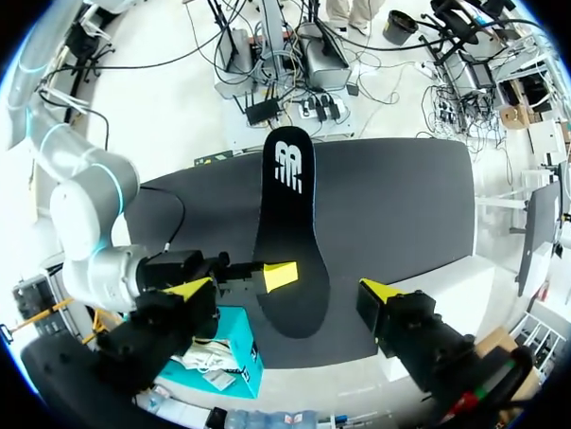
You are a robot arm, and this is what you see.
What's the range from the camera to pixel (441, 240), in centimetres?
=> 47.1 centimetres
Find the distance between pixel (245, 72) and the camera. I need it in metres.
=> 0.846 metres
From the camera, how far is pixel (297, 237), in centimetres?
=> 21.4 centimetres
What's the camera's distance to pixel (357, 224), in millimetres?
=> 484 millimetres
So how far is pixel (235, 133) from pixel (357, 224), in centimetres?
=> 97.5 centimetres
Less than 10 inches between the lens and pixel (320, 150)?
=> no
